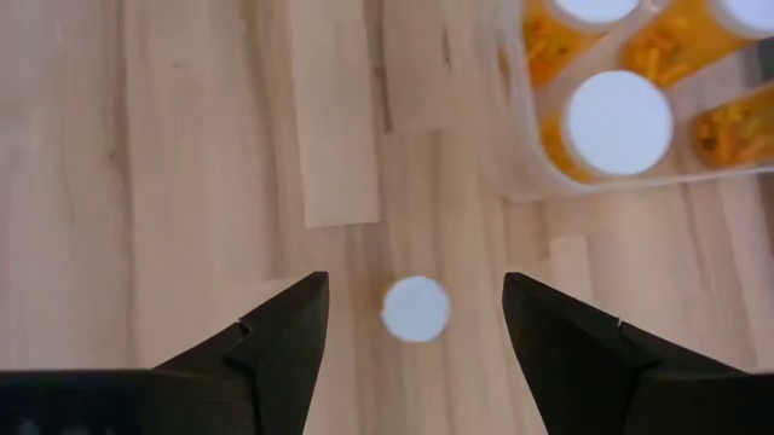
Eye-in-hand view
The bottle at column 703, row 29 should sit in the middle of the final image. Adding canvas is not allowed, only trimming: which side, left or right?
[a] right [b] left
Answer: b
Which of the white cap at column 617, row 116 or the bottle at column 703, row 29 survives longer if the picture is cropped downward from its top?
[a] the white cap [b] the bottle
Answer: a
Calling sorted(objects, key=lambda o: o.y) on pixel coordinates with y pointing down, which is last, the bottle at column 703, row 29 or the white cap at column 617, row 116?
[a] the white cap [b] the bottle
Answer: a
